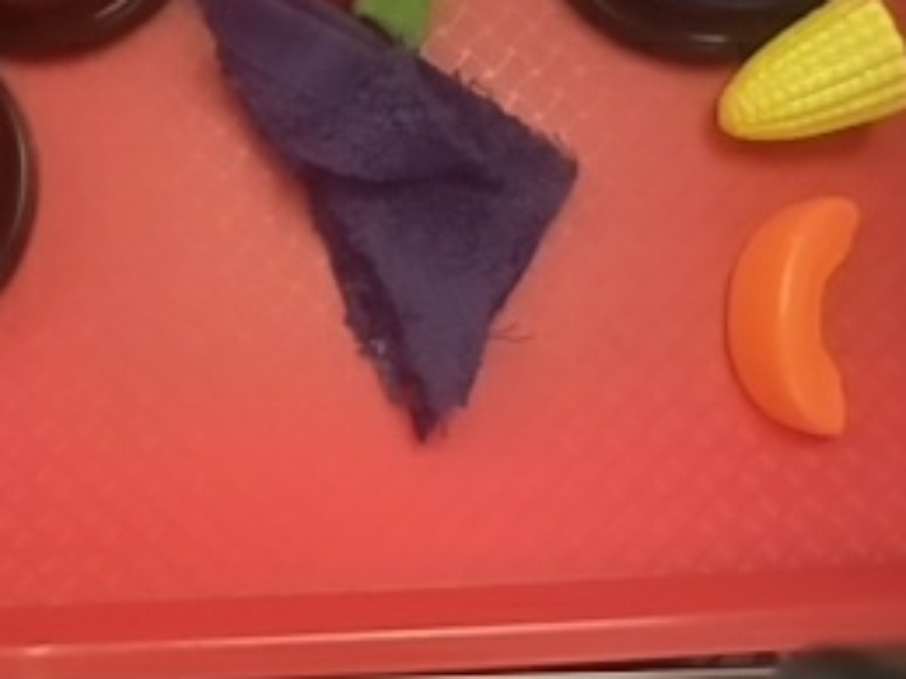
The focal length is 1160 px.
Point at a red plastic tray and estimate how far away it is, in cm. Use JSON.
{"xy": [127, 509], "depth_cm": 28.9}
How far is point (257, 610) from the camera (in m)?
0.29
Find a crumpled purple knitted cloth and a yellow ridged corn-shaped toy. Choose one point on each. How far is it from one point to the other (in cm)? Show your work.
Crumpled purple knitted cloth: at (397, 190), depth ≈ 27.3 cm
Yellow ridged corn-shaped toy: at (813, 71), depth ≈ 27.1 cm
Offset across the image ≈ 10.4 cm
Depth offset = 27.3 − 27.1 = 0.2 cm
Straight-line distance = √(offset across the image² + depth offset²) = √(10.4² + 0.2²) = 10.4 cm
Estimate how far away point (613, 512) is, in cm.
29.3
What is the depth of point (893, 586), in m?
0.29
